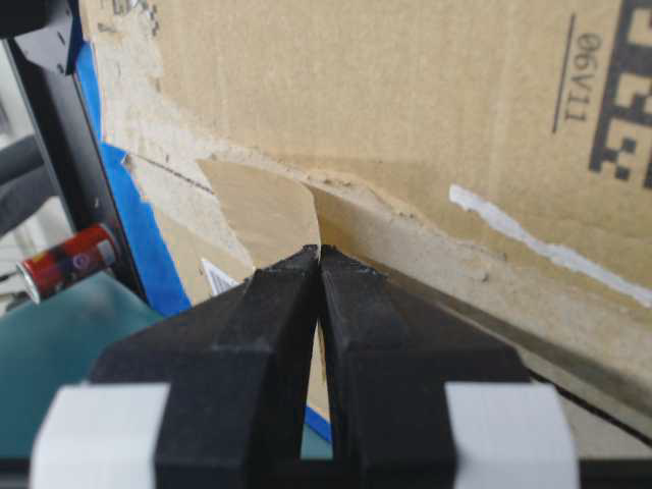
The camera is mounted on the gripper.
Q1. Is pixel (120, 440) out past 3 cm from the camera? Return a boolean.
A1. True

